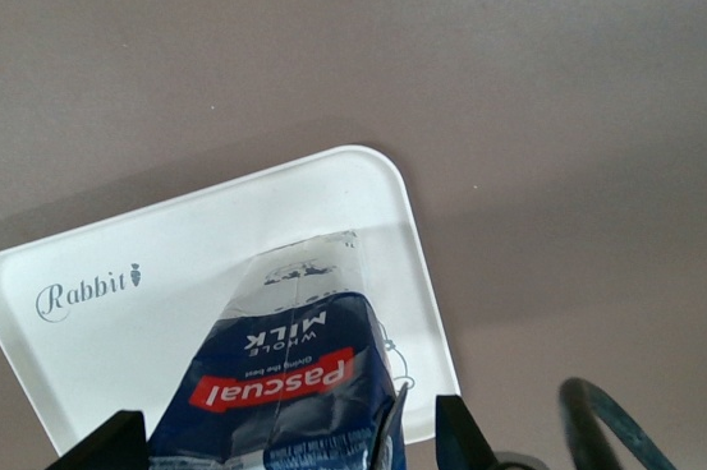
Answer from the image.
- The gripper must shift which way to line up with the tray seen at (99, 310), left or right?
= left
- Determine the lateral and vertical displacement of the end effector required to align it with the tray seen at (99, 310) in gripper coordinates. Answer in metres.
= 0.143 left, 0.021 down
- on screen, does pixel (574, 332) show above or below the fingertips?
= above
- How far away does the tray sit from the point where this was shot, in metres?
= 0.343
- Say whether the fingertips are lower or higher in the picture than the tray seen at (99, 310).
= lower
